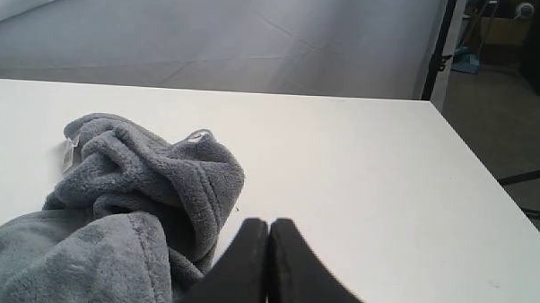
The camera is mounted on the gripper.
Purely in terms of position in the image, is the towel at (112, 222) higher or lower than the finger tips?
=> higher
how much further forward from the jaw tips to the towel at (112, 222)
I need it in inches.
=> 4 inches
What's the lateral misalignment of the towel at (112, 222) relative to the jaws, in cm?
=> 8 centimeters left
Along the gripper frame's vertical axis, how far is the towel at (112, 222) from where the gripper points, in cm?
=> 4 centimeters down
